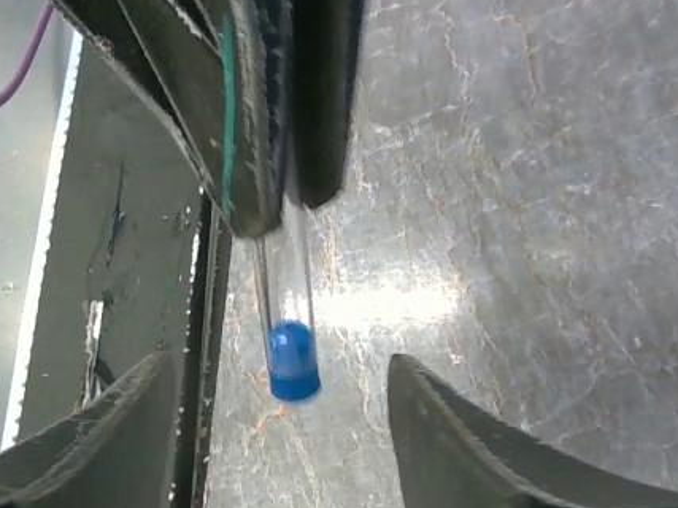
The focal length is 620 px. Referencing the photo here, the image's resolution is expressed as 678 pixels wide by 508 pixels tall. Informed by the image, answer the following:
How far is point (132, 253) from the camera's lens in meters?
0.37

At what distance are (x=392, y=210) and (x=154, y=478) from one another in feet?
0.72

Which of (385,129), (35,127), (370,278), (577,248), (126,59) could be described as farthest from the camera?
(35,127)

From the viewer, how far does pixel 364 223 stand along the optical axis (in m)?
0.32

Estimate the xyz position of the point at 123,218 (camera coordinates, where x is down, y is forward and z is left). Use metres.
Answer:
(-0.022, 0.378, 0.134)

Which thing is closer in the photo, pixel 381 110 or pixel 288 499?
pixel 288 499

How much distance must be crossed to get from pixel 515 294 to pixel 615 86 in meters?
0.11

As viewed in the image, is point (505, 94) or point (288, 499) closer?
point (288, 499)

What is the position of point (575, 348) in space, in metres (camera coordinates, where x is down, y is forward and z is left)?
(0.040, 0.268, -0.099)

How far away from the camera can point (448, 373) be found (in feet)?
0.93

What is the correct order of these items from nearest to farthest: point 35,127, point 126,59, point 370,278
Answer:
point 126,59 → point 370,278 → point 35,127

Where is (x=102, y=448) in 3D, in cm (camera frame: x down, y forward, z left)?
(2.9, 8.8, 3.5)

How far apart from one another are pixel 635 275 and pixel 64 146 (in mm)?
356

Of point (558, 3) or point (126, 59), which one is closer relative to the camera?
point (126, 59)

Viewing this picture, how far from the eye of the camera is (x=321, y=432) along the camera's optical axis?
0.963 feet

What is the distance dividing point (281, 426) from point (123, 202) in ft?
0.58

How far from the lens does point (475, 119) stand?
319mm

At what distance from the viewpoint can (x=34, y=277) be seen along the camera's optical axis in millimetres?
388

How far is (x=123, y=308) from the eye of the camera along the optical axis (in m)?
0.36

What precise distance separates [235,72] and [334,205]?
0.742 feet

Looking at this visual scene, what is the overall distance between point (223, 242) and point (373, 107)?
0.11 meters

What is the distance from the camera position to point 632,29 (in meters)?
0.31

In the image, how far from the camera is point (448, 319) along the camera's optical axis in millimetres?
291
